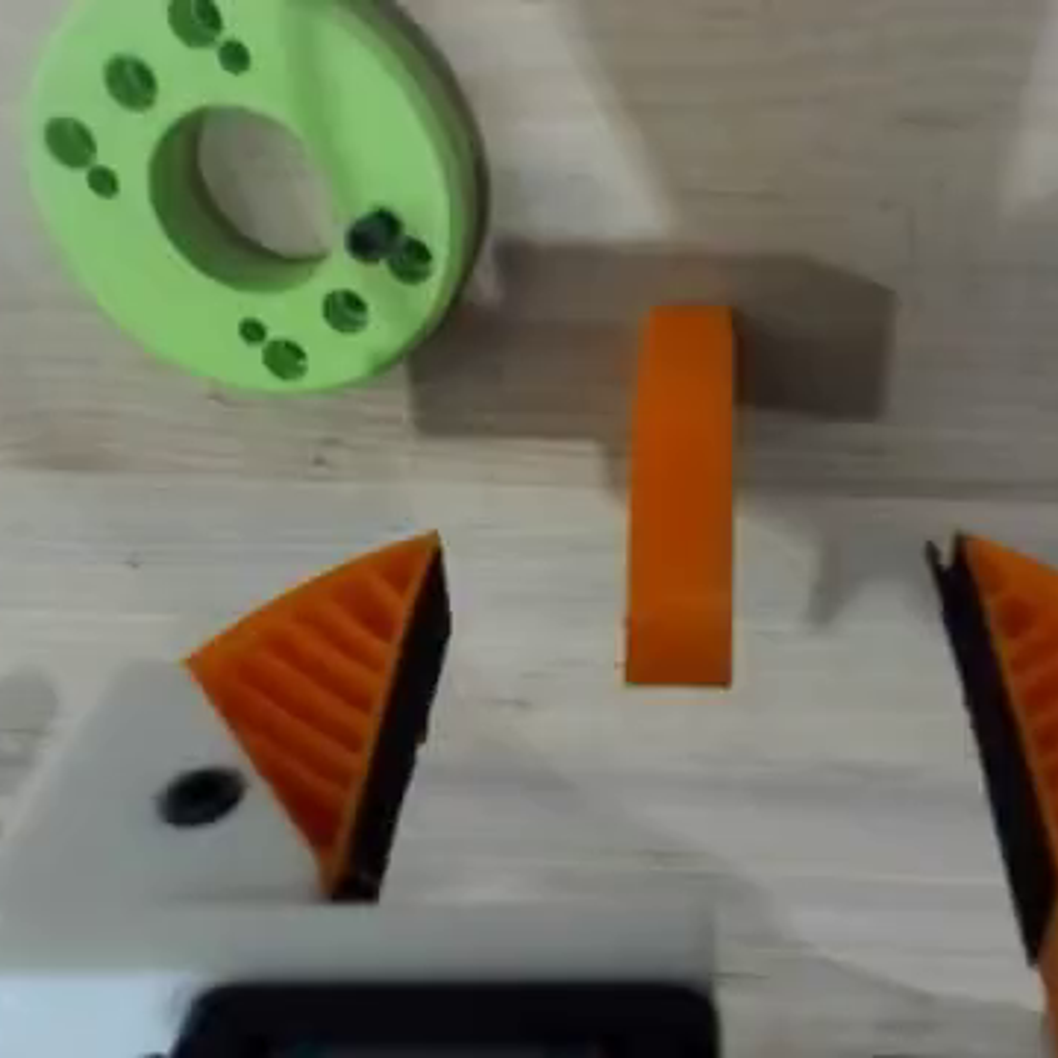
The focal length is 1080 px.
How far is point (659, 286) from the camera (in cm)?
24.6
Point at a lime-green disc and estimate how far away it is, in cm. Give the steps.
Location: (265, 321)
Endpoints: (36, 195), (477, 195)
Apparent size = 477 − 36 = 441 px
Real size ≈ 9.0 cm
Distance = focal length × real size / apparent size = 1080 × 9.0 / 441 = 22.0 cm
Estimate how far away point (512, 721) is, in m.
0.32
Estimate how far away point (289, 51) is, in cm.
20.4
